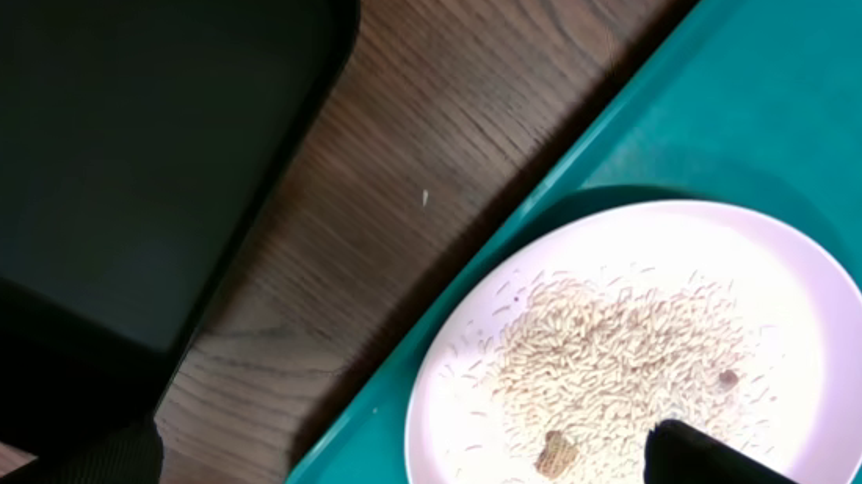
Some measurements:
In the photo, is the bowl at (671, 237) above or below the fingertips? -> above
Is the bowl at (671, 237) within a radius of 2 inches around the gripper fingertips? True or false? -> false
